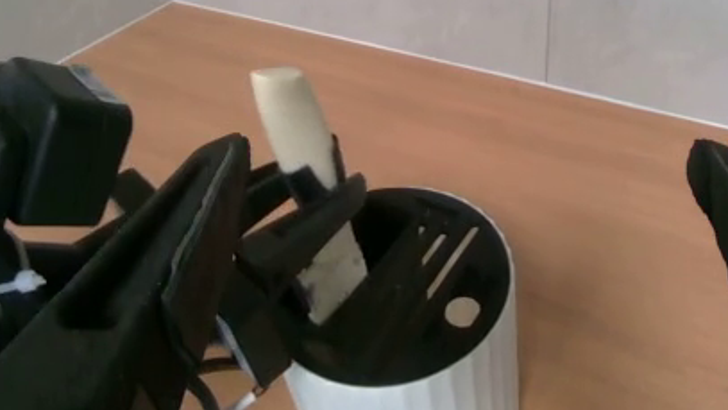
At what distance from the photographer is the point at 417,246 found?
0.374m

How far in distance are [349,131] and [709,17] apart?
18.91 inches

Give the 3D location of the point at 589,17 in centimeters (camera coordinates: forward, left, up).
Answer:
(68.8, -28.0, 23.4)

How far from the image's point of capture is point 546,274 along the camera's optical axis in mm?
587

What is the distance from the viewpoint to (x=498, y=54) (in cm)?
80.7

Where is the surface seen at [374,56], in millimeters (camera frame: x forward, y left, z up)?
(934, -19, 240)

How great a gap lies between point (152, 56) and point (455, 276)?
2.969 feet

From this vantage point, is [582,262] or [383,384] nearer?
[383,384]

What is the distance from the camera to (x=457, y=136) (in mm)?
792

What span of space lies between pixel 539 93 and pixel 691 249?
1.043 ft

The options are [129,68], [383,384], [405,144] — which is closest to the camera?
[383,384]

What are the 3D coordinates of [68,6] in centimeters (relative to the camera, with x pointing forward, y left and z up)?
(101.4, 49.0, 33.4)

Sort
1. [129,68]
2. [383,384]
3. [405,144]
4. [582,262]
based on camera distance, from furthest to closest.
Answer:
[129,68]
[405,144]
[582,262]
[383,384]

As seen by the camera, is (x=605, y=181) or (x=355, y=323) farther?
(x=605, y=181)

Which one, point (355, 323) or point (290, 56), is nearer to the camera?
point (355, 323)

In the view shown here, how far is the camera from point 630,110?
0.738 meters

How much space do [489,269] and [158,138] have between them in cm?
68.3

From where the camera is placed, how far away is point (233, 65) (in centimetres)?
103.0

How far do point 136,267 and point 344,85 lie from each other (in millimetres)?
840

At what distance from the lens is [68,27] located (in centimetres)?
102.5

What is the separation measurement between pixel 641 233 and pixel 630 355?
0.155 meters

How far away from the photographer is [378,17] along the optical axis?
898mm

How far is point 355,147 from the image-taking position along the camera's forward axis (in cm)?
80.5
